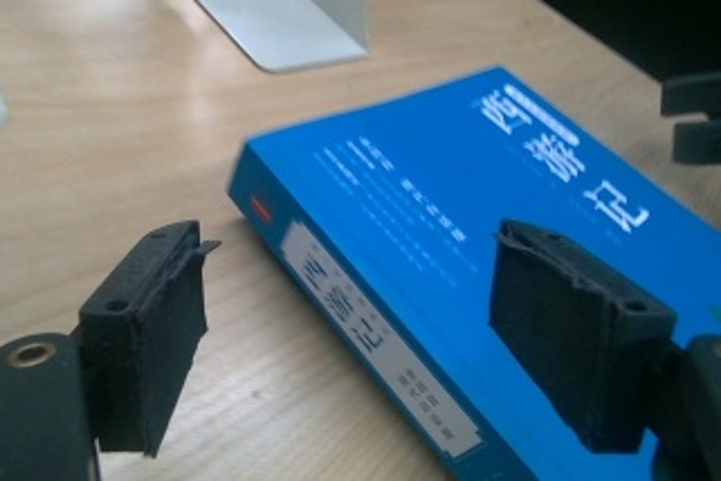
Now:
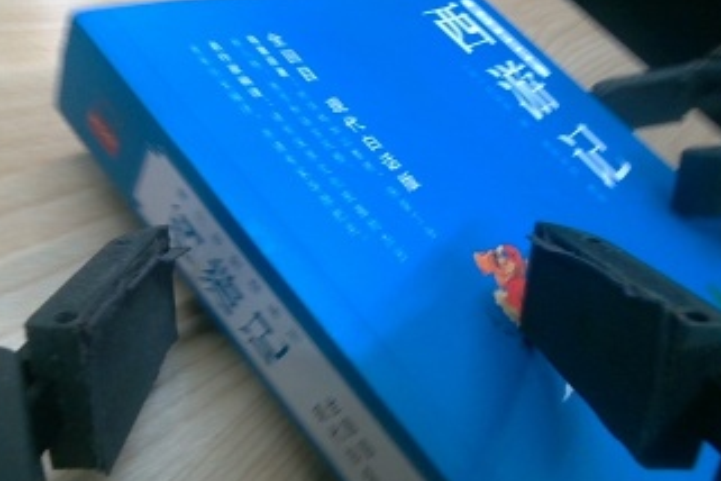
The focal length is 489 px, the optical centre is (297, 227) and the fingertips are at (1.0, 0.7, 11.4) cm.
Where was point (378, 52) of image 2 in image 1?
[438, 141]
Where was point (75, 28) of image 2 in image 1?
[246, 149]
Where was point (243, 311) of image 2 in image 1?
[353, 318]
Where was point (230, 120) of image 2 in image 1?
[341, 199]
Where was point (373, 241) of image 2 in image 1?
[434, 275]
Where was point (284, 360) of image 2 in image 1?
[379, 348]
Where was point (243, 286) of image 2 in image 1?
[354, 302]
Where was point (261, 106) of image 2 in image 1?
[359, 190]
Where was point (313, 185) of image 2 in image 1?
[394, 239]
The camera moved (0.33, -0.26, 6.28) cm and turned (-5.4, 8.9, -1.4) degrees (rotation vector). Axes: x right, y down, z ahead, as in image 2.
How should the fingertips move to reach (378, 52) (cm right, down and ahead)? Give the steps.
In image 1: (438, 141)
Lens distortion: small
Without the rotation = (438, 141) rotated by (5.4, -8.9, 1.4) degrees = (363, 99)
Disparity in y = 99 - 52 = 47 px
Pixels from centre = 99 - 227 = -128 px
Depth = (focal length * move down - pixels from centre * move ahead) / disparity = (489 * (-0.26) - (-128) * 6.28) / 47 = (-127.14 - (-803.84)) / 47 = 676.7 / 47 = 14.4 cm
Right of the camera = (x - centre x) * depth / focal length = (378 - 297) * 14.4 / 489 = 2.4 cm
Down from the camera = (y - centre y) * depth / focal length = (52 - 227) * 14.4 / 489 = -5.2 cm
Offset = (right, down, depth) - fingertips = (2.4, -5.2, 14.4) - (1.0, 0.7, 11.4) = (1.4, -5.9, 3.0) cm
Is that point where the fingertips would close? no
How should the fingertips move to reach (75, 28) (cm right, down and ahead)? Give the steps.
In image 1: (246, 149)
Lens distortion: small
Without the rotation = (246, 149) rotated by (5.4, -8.9, 1.4) degrees = (168, 96)
Disparity in x = 168 - 75 = 93 px
Pixels from centre = 168 - 297 = -129 px
Depth = (focal length * move right - pixels from centre * move ahead) / disparity = (489 * 0.33 - (-129) * 6.28) / 93 = (161.37 - (-810.12)) / 93 = 971.49 / 93 = 10.4 cm
Right of the camera = (x - centre x) * depth / focal length = (75 - 297) * 10.4 / 489 = -4.7 cm
Down from the camera = (y - centre y) * depth / focal length = (28 - 227) * 10.4 / 489 = -4.2 cm
Offset = (right, down, depth) - fingertips = (-4.7, -4.2, 10.4) - (1.0, 0.7, 11.4) = (-5.7, -4.9, -1.0) cm
Is that point where the fingertips would close? no
